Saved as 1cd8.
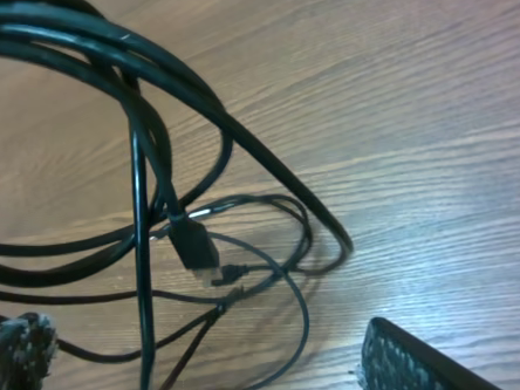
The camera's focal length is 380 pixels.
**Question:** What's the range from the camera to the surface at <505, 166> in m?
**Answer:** 0.335

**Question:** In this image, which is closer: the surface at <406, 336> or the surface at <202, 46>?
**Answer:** surface at <406, 336>

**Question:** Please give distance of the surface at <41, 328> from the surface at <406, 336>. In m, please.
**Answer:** 0.080

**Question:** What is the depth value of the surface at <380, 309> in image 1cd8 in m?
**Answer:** 0.328

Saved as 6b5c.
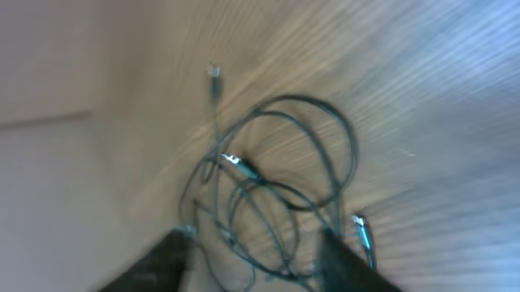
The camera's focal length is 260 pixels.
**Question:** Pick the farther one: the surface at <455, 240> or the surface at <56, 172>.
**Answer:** surface at <56, 172>

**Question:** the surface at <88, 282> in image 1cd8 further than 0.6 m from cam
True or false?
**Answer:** False.

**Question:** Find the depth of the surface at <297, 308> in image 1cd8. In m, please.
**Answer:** 0.352

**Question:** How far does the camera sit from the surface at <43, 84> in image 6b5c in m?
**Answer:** 0.734

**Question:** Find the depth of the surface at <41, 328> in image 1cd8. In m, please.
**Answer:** 0.080

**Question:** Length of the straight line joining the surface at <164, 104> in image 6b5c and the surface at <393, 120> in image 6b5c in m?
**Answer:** 0.362

